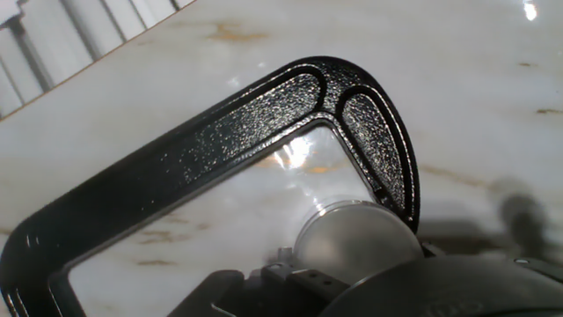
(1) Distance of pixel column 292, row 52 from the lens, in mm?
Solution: 285 millimeters
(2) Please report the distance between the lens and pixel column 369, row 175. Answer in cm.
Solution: 26.2 centimeters
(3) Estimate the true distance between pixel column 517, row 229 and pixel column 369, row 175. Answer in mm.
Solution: 109 millimeters
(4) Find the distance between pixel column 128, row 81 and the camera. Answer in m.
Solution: 0.291 meters
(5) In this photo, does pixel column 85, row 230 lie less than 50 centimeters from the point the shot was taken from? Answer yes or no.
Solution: yes
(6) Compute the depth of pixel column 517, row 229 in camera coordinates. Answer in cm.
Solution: 27.1 centimeters
